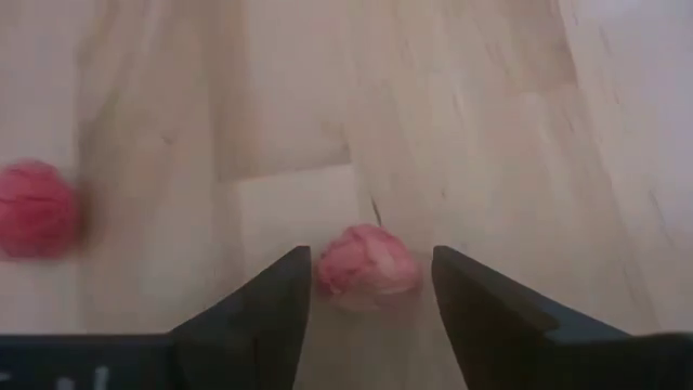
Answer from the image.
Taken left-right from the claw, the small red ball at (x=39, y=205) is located 10 centimetres to the left.
